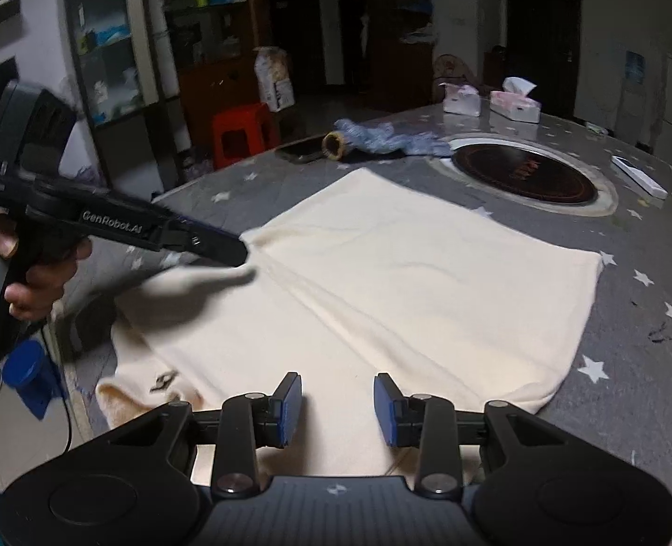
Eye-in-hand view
**whats closer to the camera the spot at (433,325) or the spot at (140,395)**
The spot at (140,395), it seems.

**The spot at (451,394) nearer to the lens than the spot at (440,417)?**
No.

**Now find how far the spot at (440,417) is from the spot at (439,210). In cm, please.**
Roughly 28.2 cm.

**What's the distance to the spot at (568,98) from the camera position in cm?**
Its depth is about 341.9 cm.

**Tell me the distance from the viewpoint to the spot at (404,94). In cm, please.**
The spot at (404,94) sits about 361.8 cm away.

**How far off is the spot at (439,210) from whoever took this picture in cm?**
It's roughly 33.4 cm from the lens.

**Distance from the spot at (433,325) to the spot at (140,395) in cm?**
18.3 cm or so.

